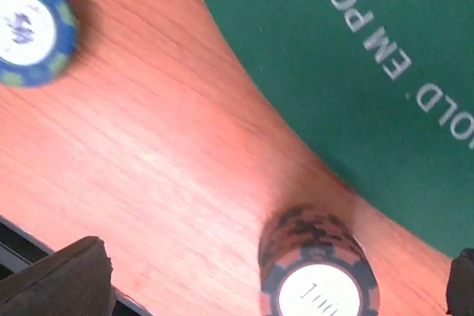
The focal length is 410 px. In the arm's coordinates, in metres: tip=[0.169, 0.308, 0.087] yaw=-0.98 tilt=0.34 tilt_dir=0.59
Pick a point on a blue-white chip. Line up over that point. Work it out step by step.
Blue-white chip: at (21, 22)
Where the gripper would land: (285, 183)
Offset right in the picture ≈ -0.098 m
Offset up in the picture ≈ 0.064 m
Picture right, in the arm's axes = (cos(yaw), sin(yaw)) = (cos(-0.98), sin(-0.98)) = (0.557, -0.830)
Picture up, in the arm's axes = (-sin(yaw), cos(yaw)) = (0.830, 0.557)
Move = offset right × picture right + offset up × picture up = -0.098 × (0.557, -0.830) + 0.064 × (0.830, 0.557) = (-0.001, 0.117) m
Goal = tip + move = (0.169, 0.308) + (-0.001, 0.117) = (0.168, 0.425) m
Distance to move = √((-0.001)² + 0.117²) = 0.117 m
Already lined up (within 0.02 m)? 0.117 ≥ 0.02, so no
